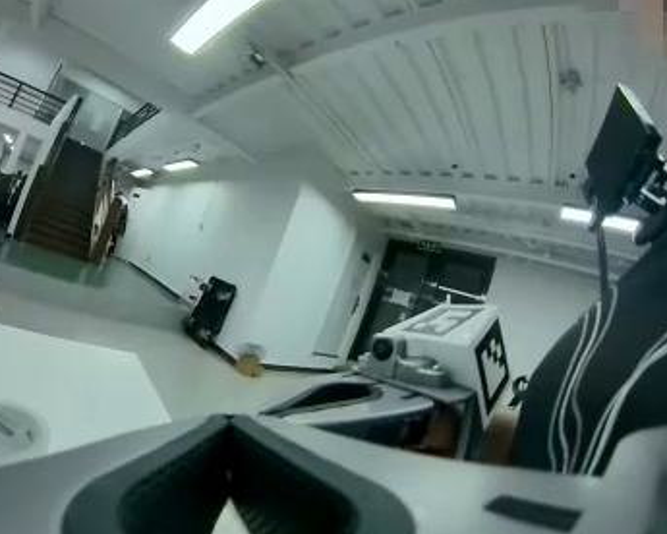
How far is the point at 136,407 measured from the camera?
397 millimetres

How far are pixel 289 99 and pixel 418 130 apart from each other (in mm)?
1158

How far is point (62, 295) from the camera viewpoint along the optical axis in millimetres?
2058

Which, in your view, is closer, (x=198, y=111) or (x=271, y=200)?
(x=198, y=111)

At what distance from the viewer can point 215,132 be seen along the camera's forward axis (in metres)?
3.031

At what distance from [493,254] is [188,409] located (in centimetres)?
414.8

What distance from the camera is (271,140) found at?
10.584ft

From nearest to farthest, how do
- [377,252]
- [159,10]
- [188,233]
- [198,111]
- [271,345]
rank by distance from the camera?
[159,10], [198,111], [271,345], [188,233], [377,252]

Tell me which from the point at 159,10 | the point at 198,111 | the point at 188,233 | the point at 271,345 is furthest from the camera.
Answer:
the point at 188,233

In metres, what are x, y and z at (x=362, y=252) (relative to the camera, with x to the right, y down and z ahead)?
(0.416, -0.206, 4.316)

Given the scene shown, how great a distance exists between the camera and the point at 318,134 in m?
2.941

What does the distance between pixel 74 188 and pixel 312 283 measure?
4.300 m

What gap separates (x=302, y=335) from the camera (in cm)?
361.2

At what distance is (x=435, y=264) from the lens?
446.7cm

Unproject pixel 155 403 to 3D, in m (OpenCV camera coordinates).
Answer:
(-0.314, 0.261, 0.439)

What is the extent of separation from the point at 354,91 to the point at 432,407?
8.171ft

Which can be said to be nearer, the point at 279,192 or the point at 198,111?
the point at 198,111

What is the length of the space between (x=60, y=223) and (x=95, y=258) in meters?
0.860

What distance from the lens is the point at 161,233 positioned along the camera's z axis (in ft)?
14.247

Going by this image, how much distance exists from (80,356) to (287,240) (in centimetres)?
272.9

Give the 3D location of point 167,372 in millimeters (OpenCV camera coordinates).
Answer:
(-1298, 881, 2008)

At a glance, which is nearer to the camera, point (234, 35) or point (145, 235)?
point (234, 35)

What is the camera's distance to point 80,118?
3.879 meters
